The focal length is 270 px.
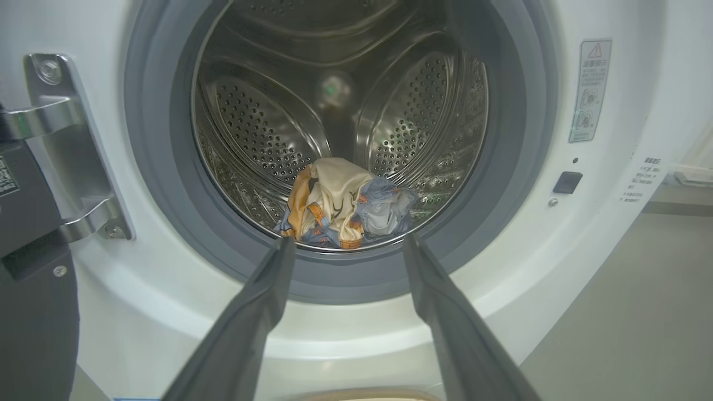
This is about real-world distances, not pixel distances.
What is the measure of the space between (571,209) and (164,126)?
1.141ft

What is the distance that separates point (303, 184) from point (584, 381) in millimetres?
671

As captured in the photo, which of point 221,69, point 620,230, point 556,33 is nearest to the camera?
point 556,33

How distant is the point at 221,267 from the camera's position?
0.824 feet

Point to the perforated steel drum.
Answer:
(250, 122)

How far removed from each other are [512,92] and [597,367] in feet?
2.244

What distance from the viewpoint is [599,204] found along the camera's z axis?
0.241 meters

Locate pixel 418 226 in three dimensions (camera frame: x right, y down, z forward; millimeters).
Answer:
(78, 42, 343)

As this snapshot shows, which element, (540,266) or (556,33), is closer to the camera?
(556,33)

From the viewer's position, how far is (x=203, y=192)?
0.786 ft

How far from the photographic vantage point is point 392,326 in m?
0.326

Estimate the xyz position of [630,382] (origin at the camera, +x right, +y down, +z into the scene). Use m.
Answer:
(0.562, 0.389, 0.515)

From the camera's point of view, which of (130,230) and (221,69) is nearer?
(130,230)

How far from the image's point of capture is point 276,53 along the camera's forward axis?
1.408 feet

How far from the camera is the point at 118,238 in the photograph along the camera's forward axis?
0.727ft

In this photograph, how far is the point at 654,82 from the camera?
0.595 feet

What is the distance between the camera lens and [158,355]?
0.297 meters

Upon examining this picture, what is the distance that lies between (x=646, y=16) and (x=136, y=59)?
321 mm

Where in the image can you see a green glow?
[332,87]
